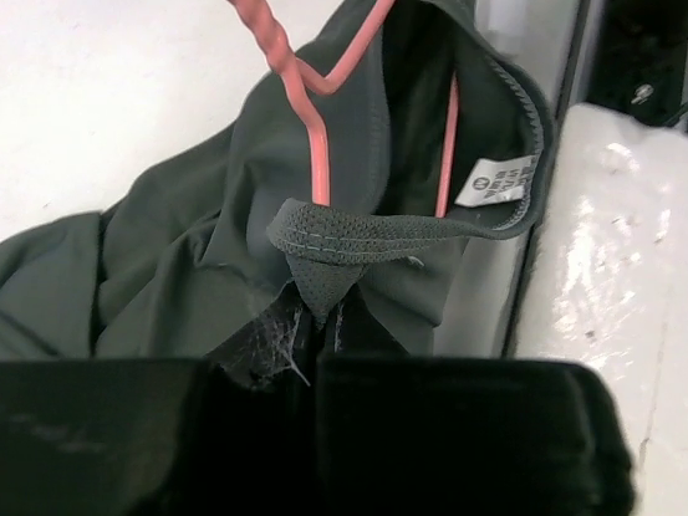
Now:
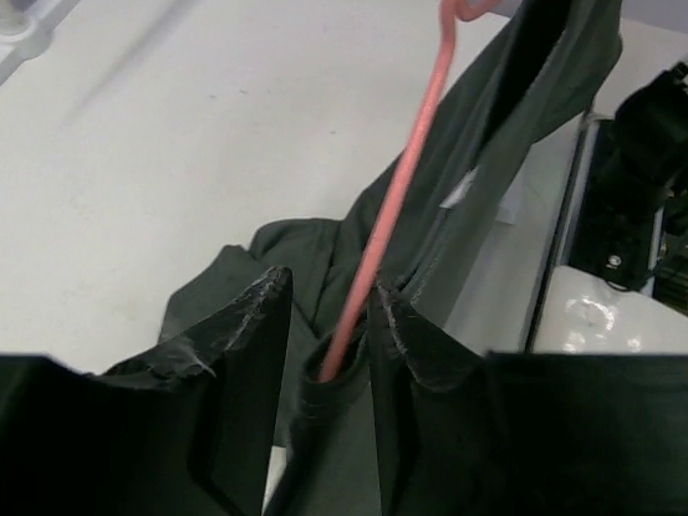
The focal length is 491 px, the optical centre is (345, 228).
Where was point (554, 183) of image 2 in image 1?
[563, 7]
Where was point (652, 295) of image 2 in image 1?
[687, 130]
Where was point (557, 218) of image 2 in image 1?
[569, 49]
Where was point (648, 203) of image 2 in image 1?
[685, 18]
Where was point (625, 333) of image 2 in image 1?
[653, 179]
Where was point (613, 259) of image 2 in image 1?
[643, 88]
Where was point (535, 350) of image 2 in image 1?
[548, 205]
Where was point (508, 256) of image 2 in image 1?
hidden
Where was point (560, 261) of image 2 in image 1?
[576, 97]
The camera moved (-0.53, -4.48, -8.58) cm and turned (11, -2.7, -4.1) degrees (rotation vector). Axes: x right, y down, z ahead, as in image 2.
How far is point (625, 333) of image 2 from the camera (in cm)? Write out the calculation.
In image 1: (653, 179)
Lens distortion: small
Without the rotation = (653, 179) rotated by (-11, 2.7, 4.1) degrees = (687, 297)
Parallax in x = 687 - 625 = 62 px
Pixels from centre = 687 - 345 = 342 px
Depth = (focal length * move right - pixels from centre * move ahead) / parallax = (491 * (-0.53) - 342 * (-8.58)) / 62 = (-260.23 - (-2934.36)) / 62 = 2674.13 / 62 = 43.1 cm
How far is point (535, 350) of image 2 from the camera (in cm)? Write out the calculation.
In image 1: (548, 205)
Lens distortion: small
Without the rotation = (548, 205) rotated by (-11, 2.7, 4.1) degrees = (576, 316)
Parallax in x = 576 - 535 = 41 px
Pixels from centre = 576 - 345 = 231 px
Depth = (focal length * move right - pixels from centre * move ahead) / parallax = (491 * (-0.53) - 231 * (-8.58)) / 41 = (-260.23 - (-1981.98)) / 41 = 1721.75 / 41 = 42.0 cm
